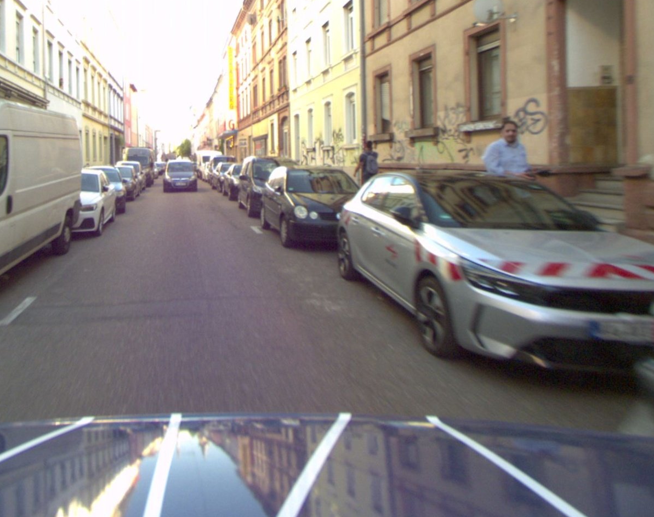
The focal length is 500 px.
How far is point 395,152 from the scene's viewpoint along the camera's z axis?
49.4 ft

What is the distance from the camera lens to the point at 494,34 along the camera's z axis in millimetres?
10404

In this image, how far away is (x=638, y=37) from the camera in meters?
7.66

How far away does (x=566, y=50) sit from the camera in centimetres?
890

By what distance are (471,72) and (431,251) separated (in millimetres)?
7861

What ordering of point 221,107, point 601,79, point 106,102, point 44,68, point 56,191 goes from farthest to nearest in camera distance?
point 221,107 → point 106,102 → point 44,68 → point 601,79 → point 56,191

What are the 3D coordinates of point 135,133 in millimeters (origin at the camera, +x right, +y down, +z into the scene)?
(-23237, -14825, 56372)

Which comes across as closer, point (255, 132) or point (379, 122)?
point (379, 122)

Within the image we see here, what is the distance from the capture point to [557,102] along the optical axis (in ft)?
30.1

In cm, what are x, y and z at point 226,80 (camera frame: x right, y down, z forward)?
(-1200, -2133, 5795)

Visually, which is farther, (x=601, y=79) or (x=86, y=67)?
(x=86, y=67)

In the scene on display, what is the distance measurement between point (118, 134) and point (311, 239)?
3905 cm

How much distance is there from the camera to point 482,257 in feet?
14.3

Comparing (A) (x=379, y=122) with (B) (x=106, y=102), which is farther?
(B) (x=106, y=102)

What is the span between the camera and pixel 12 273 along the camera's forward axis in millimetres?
5492

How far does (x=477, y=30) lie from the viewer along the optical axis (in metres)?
10.1

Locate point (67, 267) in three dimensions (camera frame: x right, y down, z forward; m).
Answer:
(-4.23, 0.25, 7.56)

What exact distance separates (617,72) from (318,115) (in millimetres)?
14110

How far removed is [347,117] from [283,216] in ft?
34.8

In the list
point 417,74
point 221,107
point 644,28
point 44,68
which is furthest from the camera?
point 221,107

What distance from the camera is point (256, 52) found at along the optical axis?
121 ft

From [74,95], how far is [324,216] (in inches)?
856

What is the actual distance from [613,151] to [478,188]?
4803 millimetres
